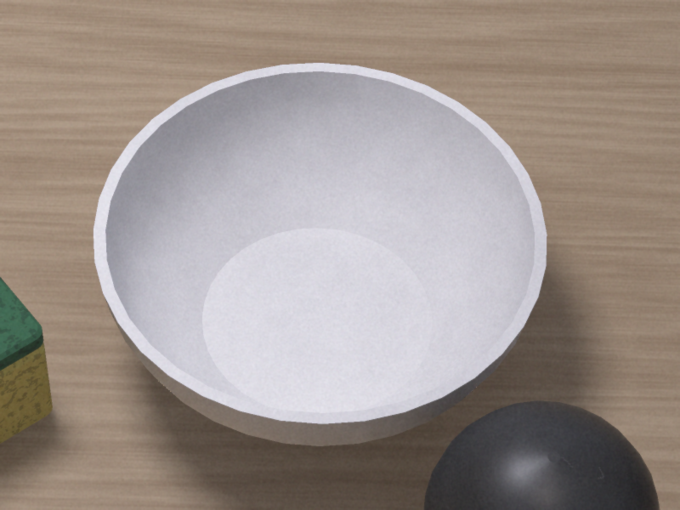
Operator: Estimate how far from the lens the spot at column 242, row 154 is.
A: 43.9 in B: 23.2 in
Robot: B: 23.2 in
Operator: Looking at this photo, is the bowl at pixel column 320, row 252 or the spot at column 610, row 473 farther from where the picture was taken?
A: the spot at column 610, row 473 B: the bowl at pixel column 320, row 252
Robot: B: the bowl at pixel column 320, row 252
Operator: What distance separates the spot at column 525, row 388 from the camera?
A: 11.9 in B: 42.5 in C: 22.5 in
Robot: C: 22.5 in
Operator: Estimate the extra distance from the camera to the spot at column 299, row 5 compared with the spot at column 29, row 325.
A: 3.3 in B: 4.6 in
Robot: B: 4.6 in
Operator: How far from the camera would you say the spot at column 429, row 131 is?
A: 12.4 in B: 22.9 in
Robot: B: 22.9 in
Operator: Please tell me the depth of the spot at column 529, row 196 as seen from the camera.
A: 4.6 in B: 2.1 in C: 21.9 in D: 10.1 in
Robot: C: 21.9 in
